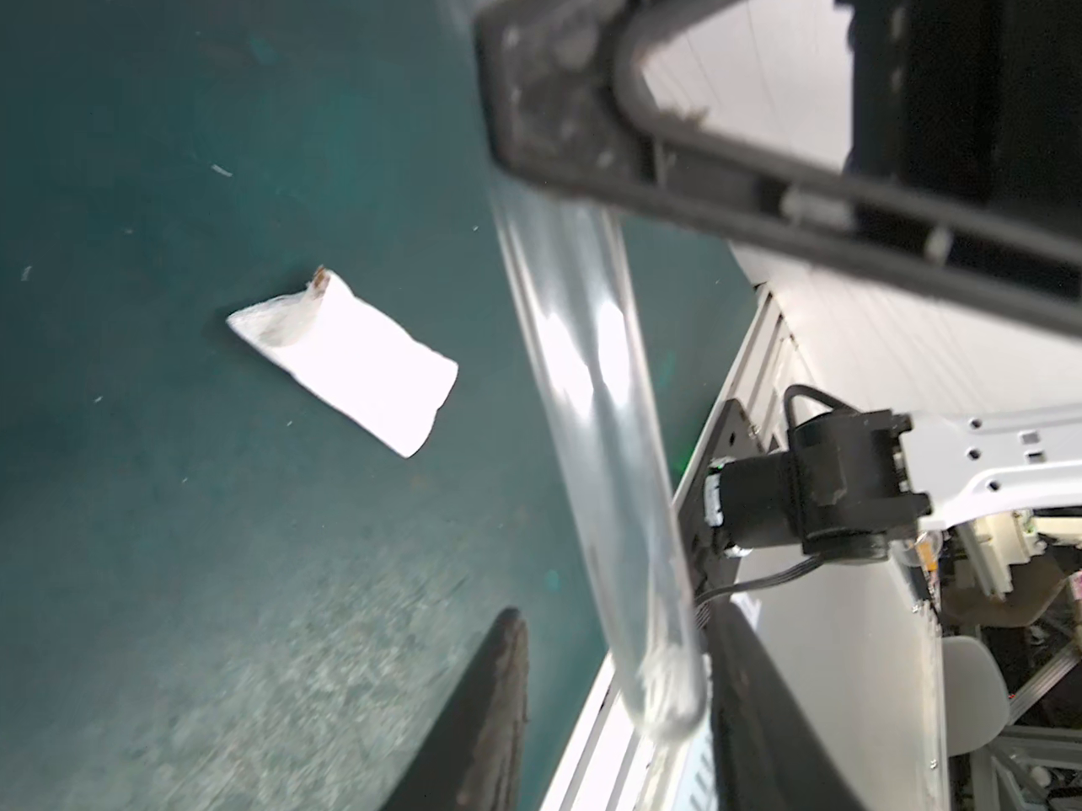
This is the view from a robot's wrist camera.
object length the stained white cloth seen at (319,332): 0.081 m
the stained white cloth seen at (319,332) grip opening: 0.042 m
